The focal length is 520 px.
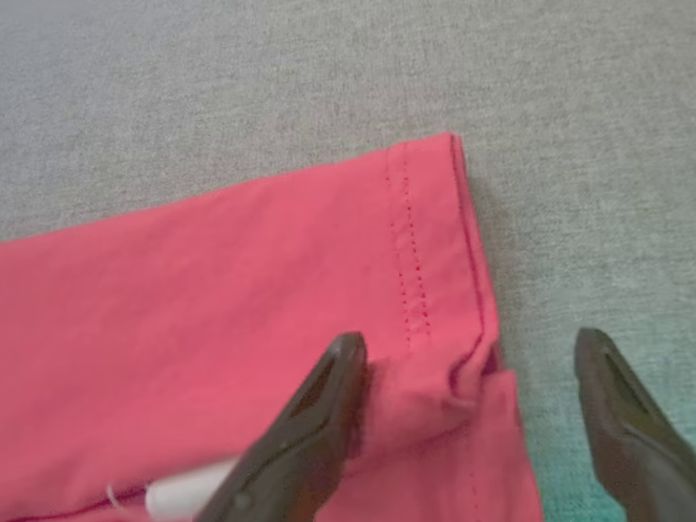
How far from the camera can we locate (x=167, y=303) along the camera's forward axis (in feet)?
0.496

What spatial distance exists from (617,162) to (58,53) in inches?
9.50

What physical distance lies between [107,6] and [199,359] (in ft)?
0.682

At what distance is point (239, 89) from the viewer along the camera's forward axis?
19.9 centimetres

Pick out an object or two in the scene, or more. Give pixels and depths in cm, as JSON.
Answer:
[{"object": "stitched red hem", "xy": [420, 244], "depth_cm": 13.0}]

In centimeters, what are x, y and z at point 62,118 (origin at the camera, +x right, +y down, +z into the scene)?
(-10.6, -5.3, 22.4)

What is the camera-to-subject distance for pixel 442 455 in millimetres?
107

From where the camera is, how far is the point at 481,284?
0.121 metres

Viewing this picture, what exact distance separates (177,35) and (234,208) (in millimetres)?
113

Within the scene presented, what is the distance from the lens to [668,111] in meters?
0.138

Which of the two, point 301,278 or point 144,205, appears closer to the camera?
point 301,278

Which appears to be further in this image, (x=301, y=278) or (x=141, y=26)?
(x=141, y=26)

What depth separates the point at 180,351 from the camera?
0.471 feet

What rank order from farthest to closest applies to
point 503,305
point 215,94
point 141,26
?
1. point 141,26
2. point 215,94
3. point 503,305

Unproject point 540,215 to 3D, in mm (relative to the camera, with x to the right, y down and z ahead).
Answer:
(51, -13, 134)

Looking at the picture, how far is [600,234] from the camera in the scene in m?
0.126

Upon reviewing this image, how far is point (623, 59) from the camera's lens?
15.4cm

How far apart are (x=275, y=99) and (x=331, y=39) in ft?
0.109
